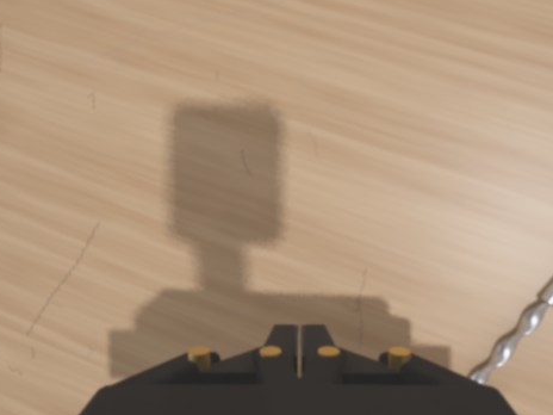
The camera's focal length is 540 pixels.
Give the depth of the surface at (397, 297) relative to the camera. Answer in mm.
It's about 156 millimeters away.
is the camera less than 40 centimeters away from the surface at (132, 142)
Yes.
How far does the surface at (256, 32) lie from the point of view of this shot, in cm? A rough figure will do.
Depth: 16 centimeters.
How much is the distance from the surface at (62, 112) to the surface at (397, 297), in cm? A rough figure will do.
12 centimeters or so.
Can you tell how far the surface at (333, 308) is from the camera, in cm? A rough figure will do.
I'd estimate 16 centimeters.
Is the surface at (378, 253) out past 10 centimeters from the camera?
Yes.
